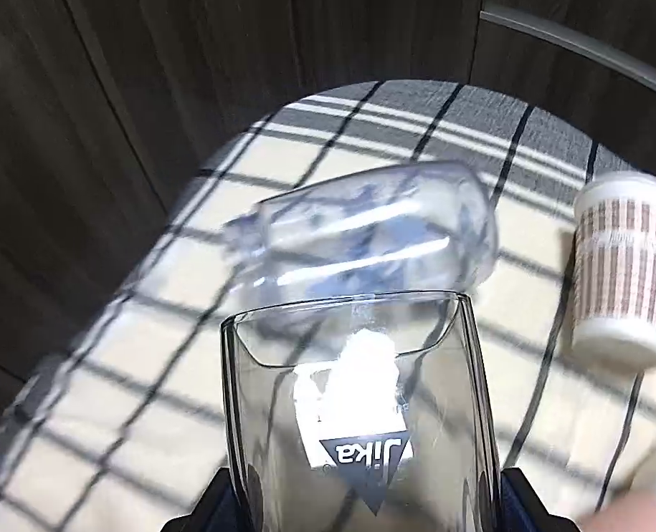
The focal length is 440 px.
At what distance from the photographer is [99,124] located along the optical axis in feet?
1.936

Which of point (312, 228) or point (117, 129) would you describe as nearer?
point (312, 228)

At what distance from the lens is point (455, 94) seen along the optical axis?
35.6cm

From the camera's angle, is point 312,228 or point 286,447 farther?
point 312,228

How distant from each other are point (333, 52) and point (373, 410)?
0.929 metres

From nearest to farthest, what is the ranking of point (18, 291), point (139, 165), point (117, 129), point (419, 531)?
point (419, 531)
point (18, 291)
point (117, 129)
point (139, 165)

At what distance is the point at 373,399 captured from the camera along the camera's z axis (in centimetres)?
9.6

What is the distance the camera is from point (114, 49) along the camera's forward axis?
54.7 cm

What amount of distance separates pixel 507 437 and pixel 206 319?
0.175 meters

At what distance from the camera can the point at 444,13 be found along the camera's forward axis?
67.2 cm

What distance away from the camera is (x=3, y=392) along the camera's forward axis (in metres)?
0.567

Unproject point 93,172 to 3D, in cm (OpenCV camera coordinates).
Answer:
(-36.8, -16.4, 62.1)

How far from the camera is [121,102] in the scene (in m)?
0.609

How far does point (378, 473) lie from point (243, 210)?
228mm

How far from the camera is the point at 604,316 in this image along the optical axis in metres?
0.180

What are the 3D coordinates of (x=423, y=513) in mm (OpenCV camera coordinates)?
(21, 54, 84)

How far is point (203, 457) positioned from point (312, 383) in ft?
0.436
